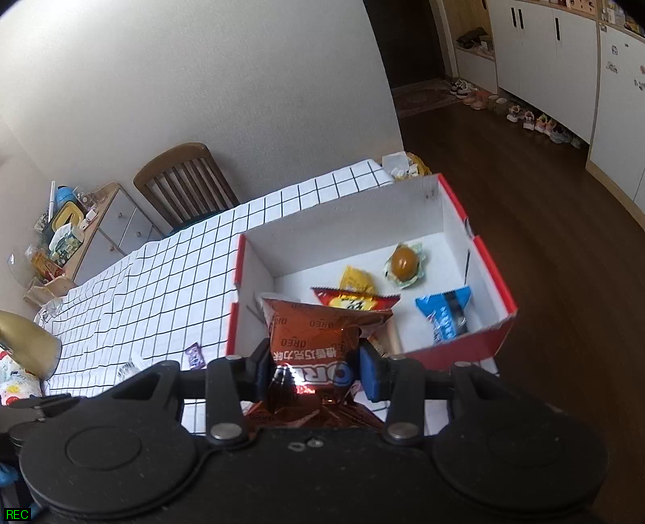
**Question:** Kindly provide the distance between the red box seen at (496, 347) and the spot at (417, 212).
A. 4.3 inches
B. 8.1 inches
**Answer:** B

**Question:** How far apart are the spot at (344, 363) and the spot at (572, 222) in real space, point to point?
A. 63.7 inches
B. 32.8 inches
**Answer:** A

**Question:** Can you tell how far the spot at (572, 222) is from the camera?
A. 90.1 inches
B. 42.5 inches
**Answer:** B

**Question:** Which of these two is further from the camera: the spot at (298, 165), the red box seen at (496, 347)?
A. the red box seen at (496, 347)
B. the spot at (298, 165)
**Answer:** B

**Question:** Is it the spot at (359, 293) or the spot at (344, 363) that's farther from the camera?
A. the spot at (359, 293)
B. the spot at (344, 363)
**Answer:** A

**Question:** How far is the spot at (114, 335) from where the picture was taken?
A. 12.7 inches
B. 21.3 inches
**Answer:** B

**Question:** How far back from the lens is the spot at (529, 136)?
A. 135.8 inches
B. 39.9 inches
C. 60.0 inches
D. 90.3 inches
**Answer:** C

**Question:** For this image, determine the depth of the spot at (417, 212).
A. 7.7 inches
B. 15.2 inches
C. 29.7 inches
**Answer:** B

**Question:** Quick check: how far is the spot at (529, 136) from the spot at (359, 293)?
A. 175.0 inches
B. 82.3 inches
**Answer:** B

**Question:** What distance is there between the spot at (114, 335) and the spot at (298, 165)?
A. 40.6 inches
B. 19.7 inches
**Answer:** A

